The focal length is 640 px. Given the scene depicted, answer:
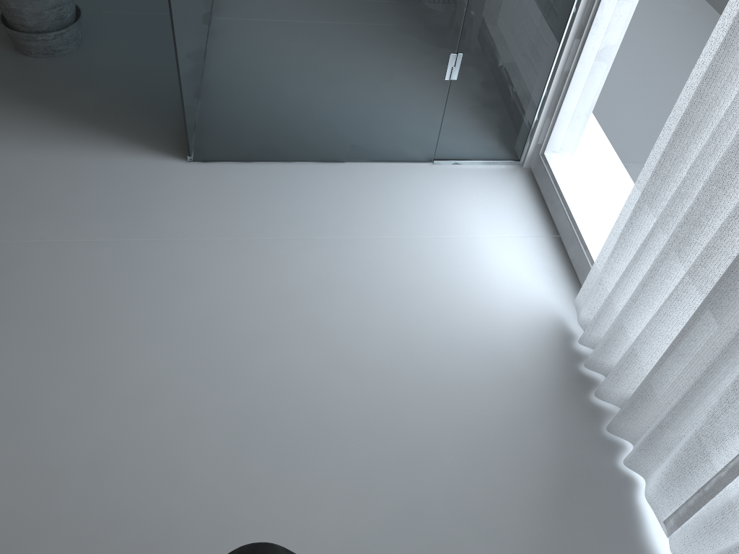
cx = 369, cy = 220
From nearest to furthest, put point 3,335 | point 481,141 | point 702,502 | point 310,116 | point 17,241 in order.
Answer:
point 702,502 → point 3,335 → point 17,241 → point 310,116 → point 481,141

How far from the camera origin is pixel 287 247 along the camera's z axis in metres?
1.93

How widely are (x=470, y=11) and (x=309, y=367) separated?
1.11 meters

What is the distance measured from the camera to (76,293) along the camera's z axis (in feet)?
5.68

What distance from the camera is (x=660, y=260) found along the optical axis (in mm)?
1363

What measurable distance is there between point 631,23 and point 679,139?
60 centimetres

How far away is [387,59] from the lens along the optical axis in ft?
6.41

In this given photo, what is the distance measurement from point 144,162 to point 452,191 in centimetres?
104

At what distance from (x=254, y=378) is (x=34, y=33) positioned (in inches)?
66.9

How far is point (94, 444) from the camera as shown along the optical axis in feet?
4.75

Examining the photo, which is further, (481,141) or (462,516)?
(481,141)

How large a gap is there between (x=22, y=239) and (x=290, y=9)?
3.34 ft

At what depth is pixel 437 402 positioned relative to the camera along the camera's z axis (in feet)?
5.27

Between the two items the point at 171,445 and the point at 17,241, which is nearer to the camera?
the point at 171,445

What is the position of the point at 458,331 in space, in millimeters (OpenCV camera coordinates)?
(247, 309, 1769)

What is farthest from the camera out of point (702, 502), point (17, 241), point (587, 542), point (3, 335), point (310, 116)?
point (310, 116)

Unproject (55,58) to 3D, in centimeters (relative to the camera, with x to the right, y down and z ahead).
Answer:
(-124, -64, 251)

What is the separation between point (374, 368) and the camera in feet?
5.45

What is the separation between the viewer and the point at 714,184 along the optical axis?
120 centimetres

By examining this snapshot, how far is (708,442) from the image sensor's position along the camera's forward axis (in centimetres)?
125

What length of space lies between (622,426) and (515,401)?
0.84 ft

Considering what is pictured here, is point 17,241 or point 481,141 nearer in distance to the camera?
point 17,241

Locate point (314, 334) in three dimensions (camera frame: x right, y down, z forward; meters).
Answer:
(-0.15, 0.31, 1.72)
